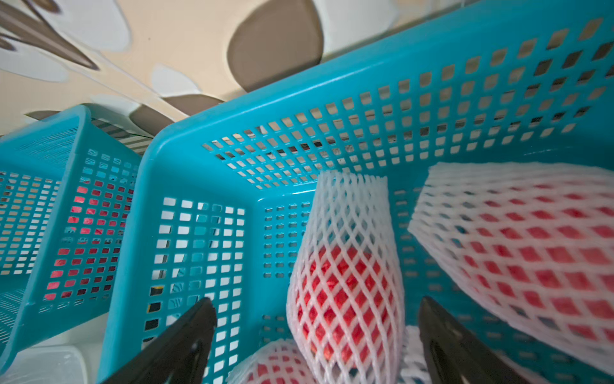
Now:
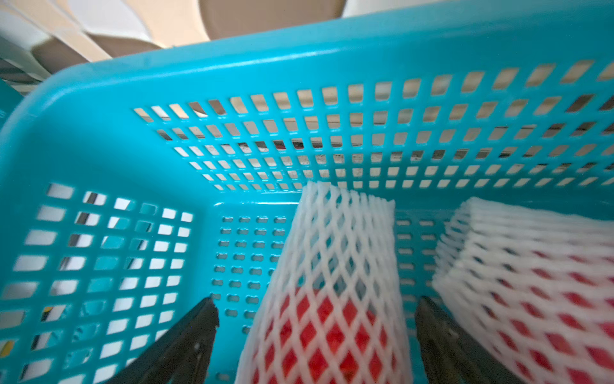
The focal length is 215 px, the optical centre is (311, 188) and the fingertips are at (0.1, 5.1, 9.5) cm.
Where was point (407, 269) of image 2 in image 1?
[404, 227]
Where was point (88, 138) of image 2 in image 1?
[179, 167]
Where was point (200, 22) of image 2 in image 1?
[231, 75]
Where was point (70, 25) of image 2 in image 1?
[152, 95]
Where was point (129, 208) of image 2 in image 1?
[206, 208]
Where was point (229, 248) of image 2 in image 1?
[272, 230]
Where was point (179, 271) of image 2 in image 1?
[241, 249]
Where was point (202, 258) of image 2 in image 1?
[255, 240]
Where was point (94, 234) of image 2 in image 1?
[190, 226]
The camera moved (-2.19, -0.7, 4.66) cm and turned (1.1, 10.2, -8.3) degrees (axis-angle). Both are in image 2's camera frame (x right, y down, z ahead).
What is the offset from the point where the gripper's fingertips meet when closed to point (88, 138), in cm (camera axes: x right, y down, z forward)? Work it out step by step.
Match in image 1: (179, 167)
Lens distortion: small
Without the rotation = (179, 167) rotated by (-1.1, -10.2, 8.3) degrees = (125, 144)
Disparity in x = 125 - 88 = 37 px
Pixels from centre = 125 - 311 = -186 px
Depth = (focal length × move right - pixels from centre × move ahead) / disparity = (215 × (-2.19) - (-186) × 4.66) / 37 = (-470.85 - (-866.76)) / 37 = 395.91 / 37 = 10.7 cm
Right of the camera ≈ -11.2 cm
Down from the camera ≈ -2.3 cm
From the fingertips = (right, down, depth) - fingertips = (-11.2, -2.3, 10.7) - (0.1, 5.1, 9.5) = (-11.3, -7.4, 1.2) cm
Between the fingers? no
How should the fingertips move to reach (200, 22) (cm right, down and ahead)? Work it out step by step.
Match in image 1: (231, 75)
Lens distortion: small
Without the rotation = (231, 75) rotated by (-1.1, -10.2, 8.3) degrees = (204, 58)
Disparity in y = 58 - 22 = 36 px
Pixels from centre = 58 - 188 = -130 px
Depth = (focal length × move down - pixels from centre × move ahead) / disparity = (215 × (-0.7) - (-130) × 4.66) / 36 = (-150.5 - (-605.8)) / 36 = 455.3 / 36 = 12.6 cm
Right of the camera ≈ -6.5 cm
Down from the camera ≈ -9.1 cm
From the fingertips = (right, down, depth) - fingertips = (-6.5, -9.1, 12.6) - (0.1, 5.1, 9.5) = (-6.6, -14.2, 3.1) cm
Between the fingers? no
